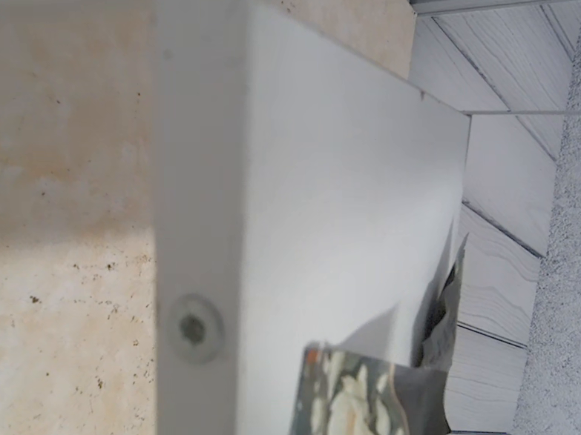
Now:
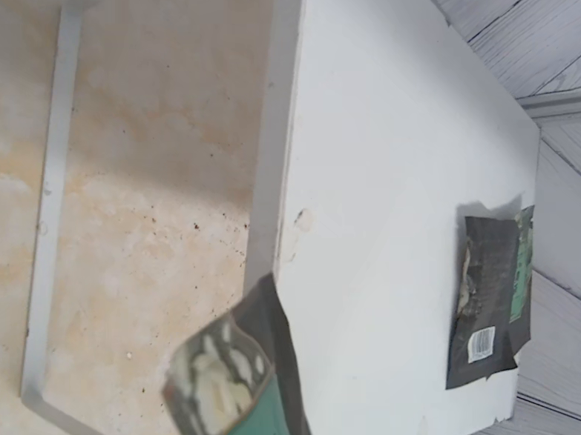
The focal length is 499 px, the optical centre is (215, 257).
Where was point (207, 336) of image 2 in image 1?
moved
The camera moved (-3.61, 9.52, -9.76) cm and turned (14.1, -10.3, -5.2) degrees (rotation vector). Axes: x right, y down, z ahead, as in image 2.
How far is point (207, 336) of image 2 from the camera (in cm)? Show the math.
In image 1: it moved, so can't triangulate
Depth: about 10.1 cm
